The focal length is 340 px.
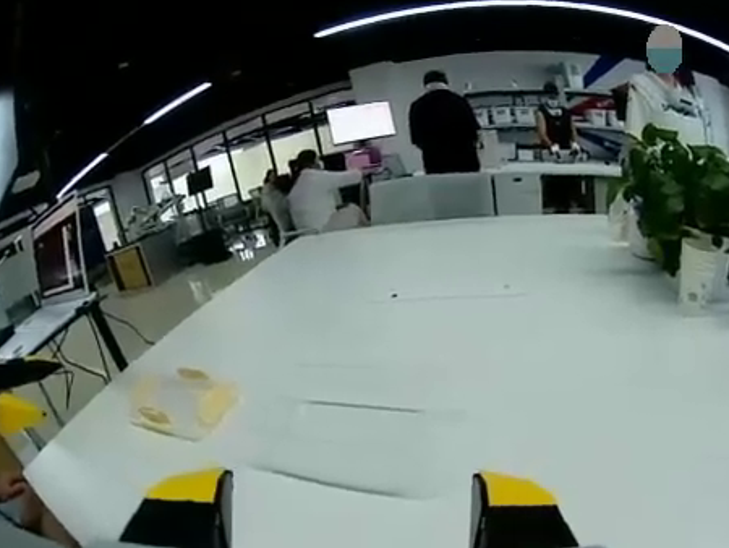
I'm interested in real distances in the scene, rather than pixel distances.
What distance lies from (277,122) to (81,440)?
531.0cm

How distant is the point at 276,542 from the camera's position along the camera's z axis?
204mm

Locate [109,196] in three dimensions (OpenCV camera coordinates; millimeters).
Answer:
(-4425, -1485, 4631)

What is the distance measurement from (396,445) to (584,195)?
3641 millimetres

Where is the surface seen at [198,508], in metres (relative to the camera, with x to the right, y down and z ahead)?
(-0.042, 0.059, 0.064)

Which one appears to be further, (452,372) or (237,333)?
(237,333)

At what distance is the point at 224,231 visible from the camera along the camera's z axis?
4.437 meters

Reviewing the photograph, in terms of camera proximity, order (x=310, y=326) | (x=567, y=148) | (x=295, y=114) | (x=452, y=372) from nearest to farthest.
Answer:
1. (x=452, y=372)
2. (x=310, y=326)
3. (x=567, y=148)
4. (x=295, y=114)

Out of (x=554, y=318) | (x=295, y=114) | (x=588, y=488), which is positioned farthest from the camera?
(x=295, y=114)

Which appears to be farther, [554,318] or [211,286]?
[211,286]

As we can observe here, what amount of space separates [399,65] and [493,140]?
2472mm

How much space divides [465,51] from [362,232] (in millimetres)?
4293

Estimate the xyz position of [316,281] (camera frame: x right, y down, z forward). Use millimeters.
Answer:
(-110, 17, 781)

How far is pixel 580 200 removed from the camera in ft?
9.902

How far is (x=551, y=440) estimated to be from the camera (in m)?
0.253

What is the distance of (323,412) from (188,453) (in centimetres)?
16.9

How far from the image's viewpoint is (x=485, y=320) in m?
0.480

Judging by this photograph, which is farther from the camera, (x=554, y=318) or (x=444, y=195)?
(x=444, y=195)

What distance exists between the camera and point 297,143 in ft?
16.165

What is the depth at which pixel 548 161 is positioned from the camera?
10.635 ft

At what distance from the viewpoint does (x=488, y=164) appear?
2508 mm

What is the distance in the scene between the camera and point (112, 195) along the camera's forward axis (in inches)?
183.47

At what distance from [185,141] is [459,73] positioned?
4.414 metres
